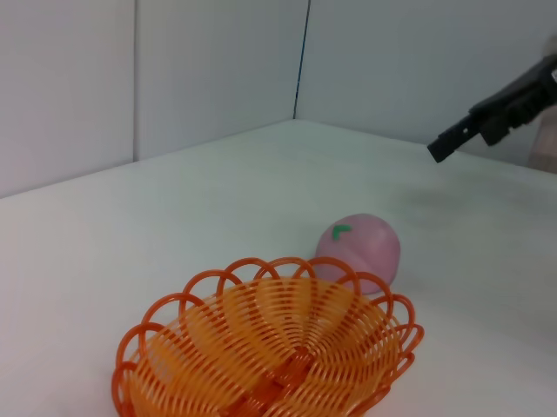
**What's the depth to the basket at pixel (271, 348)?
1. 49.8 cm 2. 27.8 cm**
2. 27.8 cm

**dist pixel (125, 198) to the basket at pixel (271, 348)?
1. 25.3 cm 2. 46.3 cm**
1. 25.3 cm

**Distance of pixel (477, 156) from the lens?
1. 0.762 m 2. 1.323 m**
1. 0.762 m

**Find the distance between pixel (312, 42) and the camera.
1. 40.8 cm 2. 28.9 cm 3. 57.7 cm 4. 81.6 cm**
4. 81.6 cm

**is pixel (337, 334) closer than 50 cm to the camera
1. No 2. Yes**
2. Yes

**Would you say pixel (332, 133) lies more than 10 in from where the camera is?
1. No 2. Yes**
2. Yes

